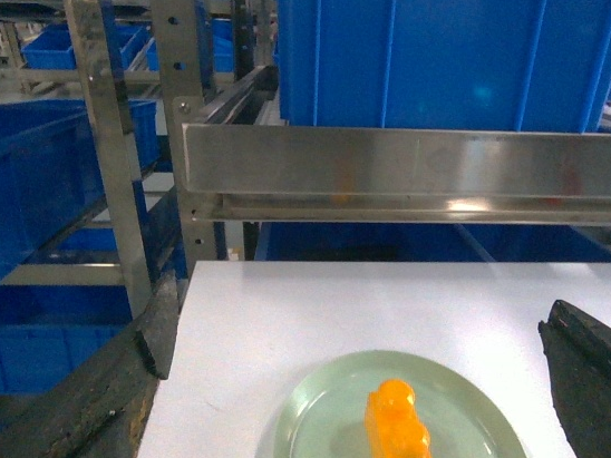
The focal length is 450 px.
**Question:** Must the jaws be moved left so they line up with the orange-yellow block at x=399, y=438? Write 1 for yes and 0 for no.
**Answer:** 0

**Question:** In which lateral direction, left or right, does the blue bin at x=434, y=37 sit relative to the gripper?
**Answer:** Pretty sure it's right.

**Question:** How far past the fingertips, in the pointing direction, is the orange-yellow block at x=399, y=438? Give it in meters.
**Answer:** 0.108 m in the pointing direction.

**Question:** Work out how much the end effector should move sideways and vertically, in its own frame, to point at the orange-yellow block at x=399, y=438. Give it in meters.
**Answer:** It's 0.047 m right and 0.203 m down in the gripper's frame.

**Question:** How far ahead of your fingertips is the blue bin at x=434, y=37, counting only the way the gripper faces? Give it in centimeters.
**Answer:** Still 36.5 cm.

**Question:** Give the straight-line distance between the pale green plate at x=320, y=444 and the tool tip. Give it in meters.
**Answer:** The gap is 0.281 m.

